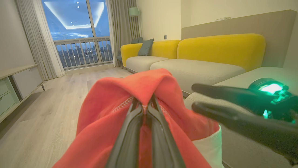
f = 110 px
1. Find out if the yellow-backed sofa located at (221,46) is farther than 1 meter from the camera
yes
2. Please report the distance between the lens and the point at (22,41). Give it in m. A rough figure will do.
2.4
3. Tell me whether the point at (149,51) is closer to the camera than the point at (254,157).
no
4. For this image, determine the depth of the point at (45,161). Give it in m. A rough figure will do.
0.7
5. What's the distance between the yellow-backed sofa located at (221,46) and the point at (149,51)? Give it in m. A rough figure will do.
1.7
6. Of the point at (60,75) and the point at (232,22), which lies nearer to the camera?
point at (232,22)
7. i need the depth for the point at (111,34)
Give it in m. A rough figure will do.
3.7
